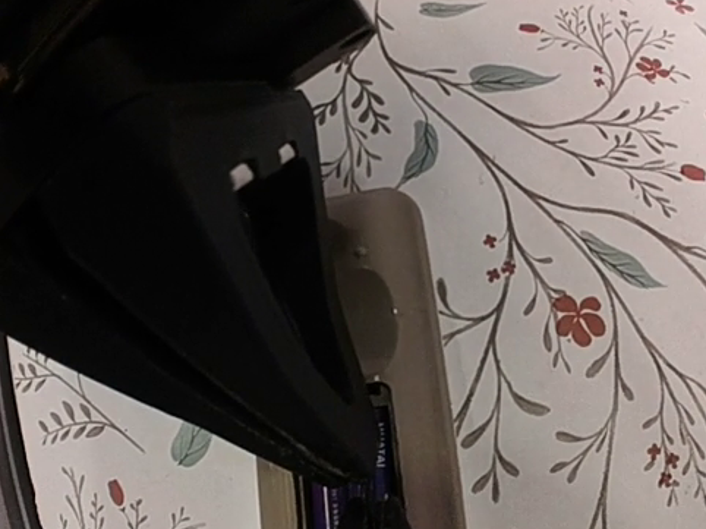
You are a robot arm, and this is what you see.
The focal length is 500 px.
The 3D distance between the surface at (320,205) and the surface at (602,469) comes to 9.7cm.
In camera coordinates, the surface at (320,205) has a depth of 10.3cm.
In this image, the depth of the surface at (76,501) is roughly 13.4cm.
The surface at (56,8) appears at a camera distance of 5.0cm.
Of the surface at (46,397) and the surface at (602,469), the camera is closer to the surface at (602,469).
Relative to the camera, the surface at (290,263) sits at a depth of 10.2cm.
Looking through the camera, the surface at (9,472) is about 15.0cm away.
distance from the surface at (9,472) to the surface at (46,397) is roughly 4.0cm
